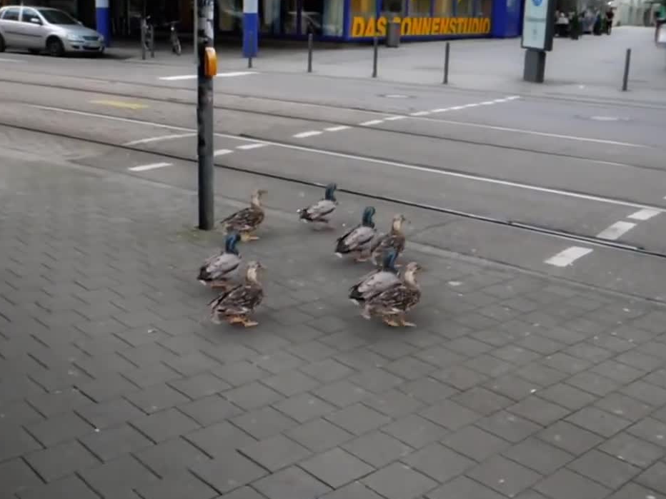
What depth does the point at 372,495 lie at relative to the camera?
4.19 meters

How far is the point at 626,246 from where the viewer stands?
8.91 meters

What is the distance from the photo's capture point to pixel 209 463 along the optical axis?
441 cm

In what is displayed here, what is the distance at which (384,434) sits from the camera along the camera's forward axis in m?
4.78

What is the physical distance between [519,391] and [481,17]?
140 feet

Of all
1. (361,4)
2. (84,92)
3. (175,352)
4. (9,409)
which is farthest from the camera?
(361,4)

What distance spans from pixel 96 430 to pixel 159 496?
78 centimetres

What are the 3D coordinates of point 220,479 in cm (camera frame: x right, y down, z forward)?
(-54, 110, 427)

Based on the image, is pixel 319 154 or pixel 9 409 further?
pixel 319 154

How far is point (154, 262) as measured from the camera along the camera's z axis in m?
7.71

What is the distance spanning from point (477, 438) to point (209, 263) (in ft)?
9.04

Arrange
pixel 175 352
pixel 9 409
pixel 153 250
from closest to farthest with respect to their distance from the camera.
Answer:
pixel 9 409 < pixel 175 352 < pixel 153 250

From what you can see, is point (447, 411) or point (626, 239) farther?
point (626, 239)

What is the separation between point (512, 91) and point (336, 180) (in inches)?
490

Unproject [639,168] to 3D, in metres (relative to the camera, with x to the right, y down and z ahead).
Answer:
(4.39, -1.16, 12.88)

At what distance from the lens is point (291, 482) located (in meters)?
4.27

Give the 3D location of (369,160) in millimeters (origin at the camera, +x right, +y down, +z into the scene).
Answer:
(541, -1305, 13204)

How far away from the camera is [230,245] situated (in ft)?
22.1

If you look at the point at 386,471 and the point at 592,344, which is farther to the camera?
the point at 592,344

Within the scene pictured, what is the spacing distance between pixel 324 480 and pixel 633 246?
223 inches

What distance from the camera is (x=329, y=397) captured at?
520 centimetres

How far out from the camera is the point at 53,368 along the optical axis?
5.46 m

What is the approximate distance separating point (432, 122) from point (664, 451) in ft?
42.2
